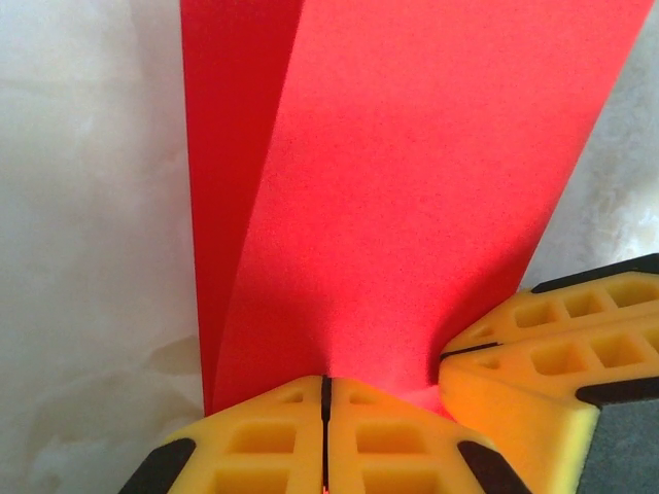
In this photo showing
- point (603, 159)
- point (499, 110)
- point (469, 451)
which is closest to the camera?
point (469, 451)

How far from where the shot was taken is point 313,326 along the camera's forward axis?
0.083m

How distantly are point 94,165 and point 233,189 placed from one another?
0.85 inches

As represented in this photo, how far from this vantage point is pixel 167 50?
6.6cm

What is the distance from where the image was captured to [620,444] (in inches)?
3.18

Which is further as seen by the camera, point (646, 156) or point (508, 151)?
point (646, 156)

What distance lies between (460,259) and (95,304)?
0.078m

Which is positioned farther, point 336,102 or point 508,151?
point 508,151

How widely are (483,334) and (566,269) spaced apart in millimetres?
64

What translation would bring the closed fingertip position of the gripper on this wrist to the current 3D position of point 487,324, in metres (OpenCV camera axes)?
(0.046, -0.013, 0.021)

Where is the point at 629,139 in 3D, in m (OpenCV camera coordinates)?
(0.128, -0.046, 0.167)

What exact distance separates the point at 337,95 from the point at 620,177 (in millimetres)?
162

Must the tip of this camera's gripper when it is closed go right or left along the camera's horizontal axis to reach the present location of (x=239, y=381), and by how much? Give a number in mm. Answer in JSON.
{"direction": "left", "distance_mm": 17}

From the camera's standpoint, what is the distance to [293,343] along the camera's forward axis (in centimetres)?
8.2

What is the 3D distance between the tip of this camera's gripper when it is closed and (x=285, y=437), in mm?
23

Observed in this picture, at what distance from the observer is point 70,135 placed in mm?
61

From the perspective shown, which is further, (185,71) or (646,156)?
(646,156)

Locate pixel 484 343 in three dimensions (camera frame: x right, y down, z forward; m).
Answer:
(0.044, 0.025, 0.110)

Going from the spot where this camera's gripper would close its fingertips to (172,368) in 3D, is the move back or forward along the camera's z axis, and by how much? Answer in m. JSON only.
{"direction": "back", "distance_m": 0.019}

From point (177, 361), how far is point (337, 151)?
4.8 centimetres

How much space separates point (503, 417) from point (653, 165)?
16.1 cm

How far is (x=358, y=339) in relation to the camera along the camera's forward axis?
0.092 m

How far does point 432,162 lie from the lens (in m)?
0.079

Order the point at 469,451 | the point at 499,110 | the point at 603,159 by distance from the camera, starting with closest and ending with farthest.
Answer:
1. the point at 469,451
2. the point at 499,110
3. the point at 603,159

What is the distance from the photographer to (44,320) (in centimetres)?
6.2

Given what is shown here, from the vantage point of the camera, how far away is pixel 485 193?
9.1 cm

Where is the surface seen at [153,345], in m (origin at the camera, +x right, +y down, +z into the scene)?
(-0.030, 0.017, 0.072)
